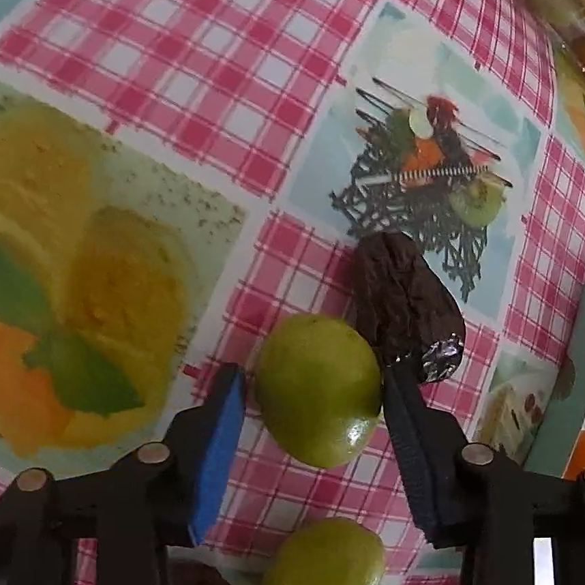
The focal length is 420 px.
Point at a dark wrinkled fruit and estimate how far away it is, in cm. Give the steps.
Position in the image: (407, 314)
Edges: (358, 245), (448, 377)
Span in pixels = sqrt((448 - 358)^2 + (377 - 245)^2) = 160 px
Real span ≈ 5.6 cm
Depth = focal length * real span / span in pixels = 420 * 5.6 / 160 = 14.7 cm
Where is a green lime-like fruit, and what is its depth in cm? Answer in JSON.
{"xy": [316, 385], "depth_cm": 10.6}
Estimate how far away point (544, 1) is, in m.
0.221
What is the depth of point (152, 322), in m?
0.125
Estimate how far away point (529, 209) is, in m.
0.202
